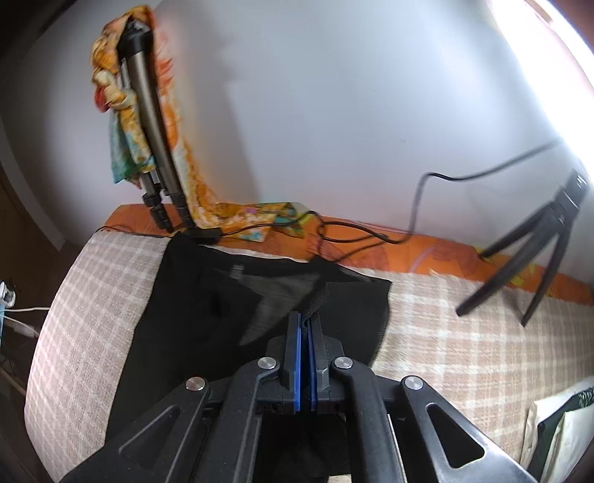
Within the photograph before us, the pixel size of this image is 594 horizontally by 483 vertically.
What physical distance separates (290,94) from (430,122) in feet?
0.428

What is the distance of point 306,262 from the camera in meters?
0.258

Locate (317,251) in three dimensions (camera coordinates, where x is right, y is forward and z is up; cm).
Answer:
(2.5, 26.9, 0.7)

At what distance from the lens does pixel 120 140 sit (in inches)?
6.49

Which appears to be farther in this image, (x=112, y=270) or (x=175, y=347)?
(x=112, y=270)

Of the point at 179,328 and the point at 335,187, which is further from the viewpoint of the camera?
the point at 335,187

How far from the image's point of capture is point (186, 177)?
24.5 centimetres

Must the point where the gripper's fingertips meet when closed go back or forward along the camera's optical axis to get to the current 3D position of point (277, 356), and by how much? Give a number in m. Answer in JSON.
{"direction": "back", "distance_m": 0.049}

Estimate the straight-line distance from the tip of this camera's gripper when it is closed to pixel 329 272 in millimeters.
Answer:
124

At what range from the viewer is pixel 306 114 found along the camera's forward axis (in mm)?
185

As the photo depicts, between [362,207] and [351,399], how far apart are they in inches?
9.29

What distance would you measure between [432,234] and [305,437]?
0.276 m

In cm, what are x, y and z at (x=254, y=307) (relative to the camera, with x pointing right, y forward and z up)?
(-4.3, 22.0, -5.0)

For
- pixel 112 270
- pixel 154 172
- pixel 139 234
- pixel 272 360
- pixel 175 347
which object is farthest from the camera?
pixel 139 234

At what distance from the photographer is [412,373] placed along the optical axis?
0.570 feet

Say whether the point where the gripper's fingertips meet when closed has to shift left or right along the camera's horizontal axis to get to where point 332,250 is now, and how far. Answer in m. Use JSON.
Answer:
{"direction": "right", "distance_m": 0.041}

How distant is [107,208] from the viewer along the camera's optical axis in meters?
0.426

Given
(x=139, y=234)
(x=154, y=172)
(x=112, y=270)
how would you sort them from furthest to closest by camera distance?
(x=139, y=234)
(x=112, y=270)
(x=154, y=172)

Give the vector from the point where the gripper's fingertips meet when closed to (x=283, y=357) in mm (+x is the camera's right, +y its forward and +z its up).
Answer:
(-6, -51, 0)

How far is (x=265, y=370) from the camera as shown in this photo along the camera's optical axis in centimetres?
7.0

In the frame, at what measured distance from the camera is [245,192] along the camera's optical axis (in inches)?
11.47

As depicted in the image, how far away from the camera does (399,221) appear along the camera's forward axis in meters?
0.259

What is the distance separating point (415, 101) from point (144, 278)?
14.53 inches

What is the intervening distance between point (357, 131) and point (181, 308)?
0.251 m

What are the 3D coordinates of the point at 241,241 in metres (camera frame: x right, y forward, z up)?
(-0.072, 0.288, 0.020)

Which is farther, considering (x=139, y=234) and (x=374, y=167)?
(x=139, y=234)

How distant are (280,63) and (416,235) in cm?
25.7
